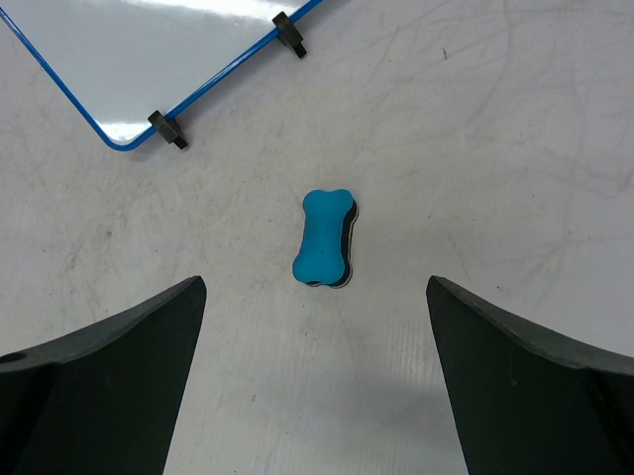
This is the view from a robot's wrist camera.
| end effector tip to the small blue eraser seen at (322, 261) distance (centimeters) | 12.2 |
